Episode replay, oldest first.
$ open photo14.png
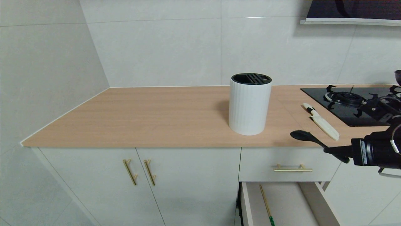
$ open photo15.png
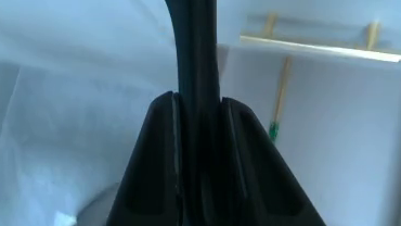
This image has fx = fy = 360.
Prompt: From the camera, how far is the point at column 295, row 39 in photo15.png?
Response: 14.8 in

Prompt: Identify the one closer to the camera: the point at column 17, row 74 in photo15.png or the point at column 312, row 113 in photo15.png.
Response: the point at column 312, row 113 in photo15.png

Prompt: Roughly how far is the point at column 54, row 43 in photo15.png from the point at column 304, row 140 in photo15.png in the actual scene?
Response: 20.2 in

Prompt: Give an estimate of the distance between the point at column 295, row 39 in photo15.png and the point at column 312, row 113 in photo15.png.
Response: 10.6 in

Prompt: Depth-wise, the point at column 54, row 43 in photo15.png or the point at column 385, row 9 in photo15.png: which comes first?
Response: the point at column 385, row 9 in photo15.png

